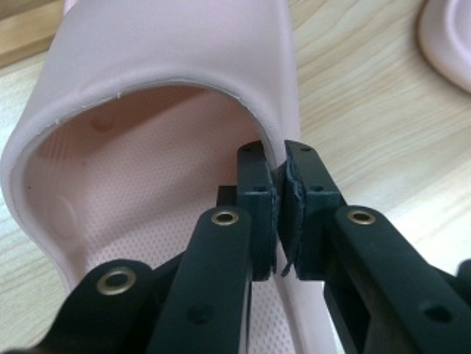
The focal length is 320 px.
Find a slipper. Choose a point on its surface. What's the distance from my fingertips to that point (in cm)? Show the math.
Where the fingertips would meet: pixel (265, 163), depth ≈ 10.8 cm
Slipper: pixel (133, 143), depth ≈ 17.9 cm
Forward = object depth − fingertip depth = 17.9 − 10.8 = 7.1 cm
Right of the fingertips ≈ -7.1 cm
Down from the fingertips ≈ -1.4 cm
Total distance = √(forward² + right² + down²) = √(7.1² + (-7.1)² + (-1.4)²) = 10.1 cm
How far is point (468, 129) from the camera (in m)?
0.215
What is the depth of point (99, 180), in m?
0.169
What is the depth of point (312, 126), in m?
0.202
